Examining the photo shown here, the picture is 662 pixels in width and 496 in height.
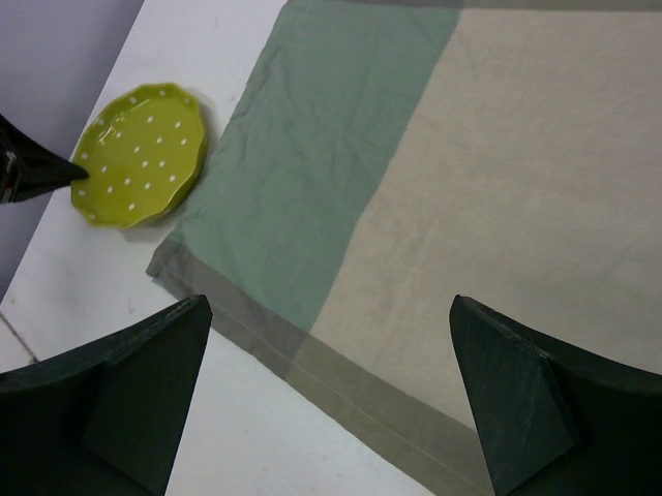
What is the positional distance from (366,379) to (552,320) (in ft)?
0.46

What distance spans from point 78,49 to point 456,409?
0.72m

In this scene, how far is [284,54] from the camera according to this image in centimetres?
44.8

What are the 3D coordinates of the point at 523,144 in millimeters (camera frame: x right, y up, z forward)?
(147, 77, 303)

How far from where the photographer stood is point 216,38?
0.52 m

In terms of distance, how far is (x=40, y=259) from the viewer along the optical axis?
0.59 metres

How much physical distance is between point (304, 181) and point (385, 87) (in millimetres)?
114

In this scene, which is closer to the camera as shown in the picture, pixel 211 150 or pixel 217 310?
pixel 217 310

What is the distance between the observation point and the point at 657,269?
247 mm

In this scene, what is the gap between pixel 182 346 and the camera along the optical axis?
0.12 meters

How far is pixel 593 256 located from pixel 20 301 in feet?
2.33

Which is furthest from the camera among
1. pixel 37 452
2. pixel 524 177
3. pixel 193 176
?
pixel 193 176

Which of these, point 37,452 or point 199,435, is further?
point 199,435

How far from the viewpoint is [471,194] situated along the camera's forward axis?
0.31m

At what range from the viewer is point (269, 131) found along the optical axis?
42.9cm

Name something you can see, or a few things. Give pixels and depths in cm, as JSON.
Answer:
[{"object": "mat", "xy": [465, 186], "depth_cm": 31.6}, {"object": "plate", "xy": [139, 152], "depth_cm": 50.8}]

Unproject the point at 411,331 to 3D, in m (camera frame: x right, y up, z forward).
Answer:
(0.064, -0.064, 0.310)

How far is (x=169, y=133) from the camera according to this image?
0.50m
